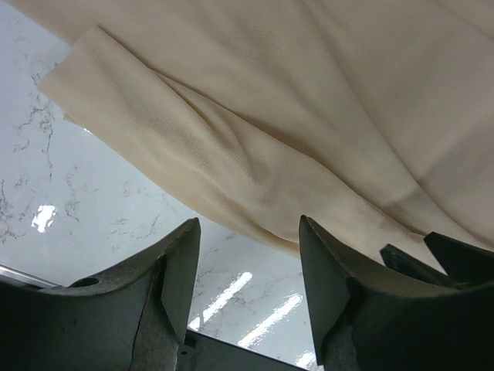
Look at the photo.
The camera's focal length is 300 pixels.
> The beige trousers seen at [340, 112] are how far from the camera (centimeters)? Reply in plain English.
About 23.4 centimeters.
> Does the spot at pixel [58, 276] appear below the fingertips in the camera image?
Yes.
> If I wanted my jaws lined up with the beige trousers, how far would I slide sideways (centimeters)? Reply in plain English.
Maybe 7.1 centimeters to the right.
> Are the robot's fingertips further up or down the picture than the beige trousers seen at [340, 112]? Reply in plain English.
In the picture, the robot's fingertips appear further down.
